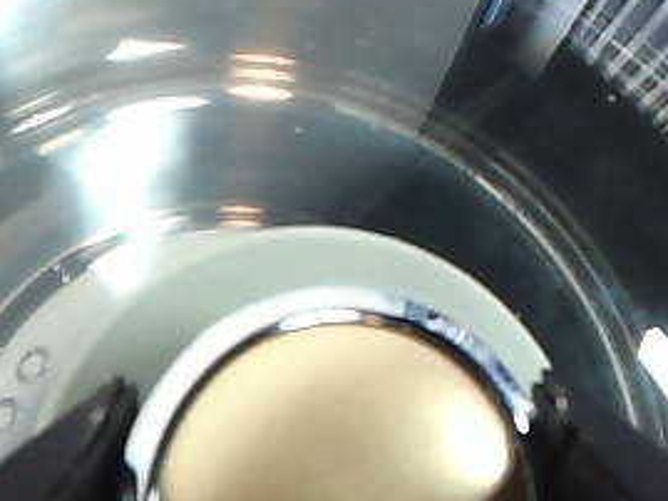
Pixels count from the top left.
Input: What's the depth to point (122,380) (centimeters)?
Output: roughly 12.9 cm
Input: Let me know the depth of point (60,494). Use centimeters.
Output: roughly 10.4 cm
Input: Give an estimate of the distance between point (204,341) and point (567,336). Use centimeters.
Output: roughly 11.0 cm
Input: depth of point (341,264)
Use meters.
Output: roughly 0.127 m
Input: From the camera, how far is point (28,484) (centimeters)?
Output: roughly 10.4 cm
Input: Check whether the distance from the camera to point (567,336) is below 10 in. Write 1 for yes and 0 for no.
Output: 1
